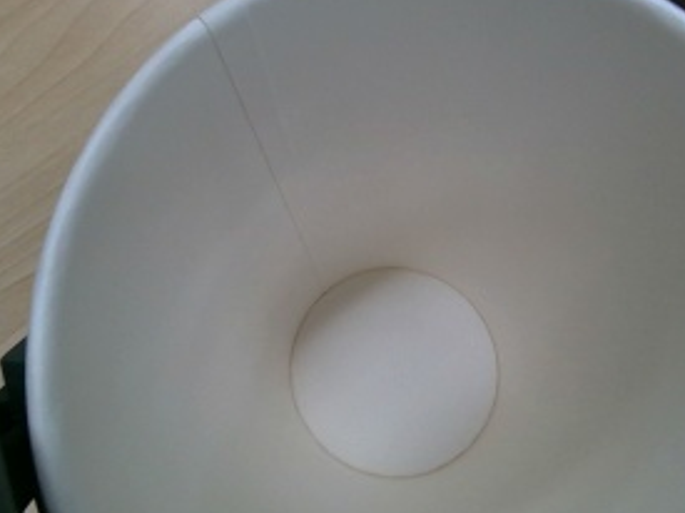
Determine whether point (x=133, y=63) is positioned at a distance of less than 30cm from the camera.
yes
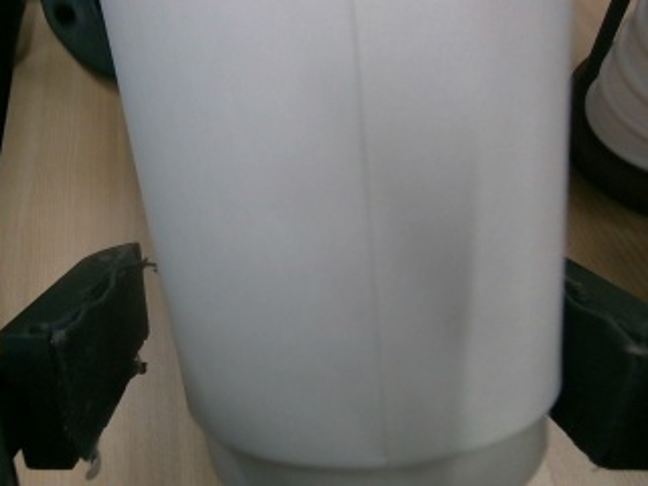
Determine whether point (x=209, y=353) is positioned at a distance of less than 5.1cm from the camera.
no
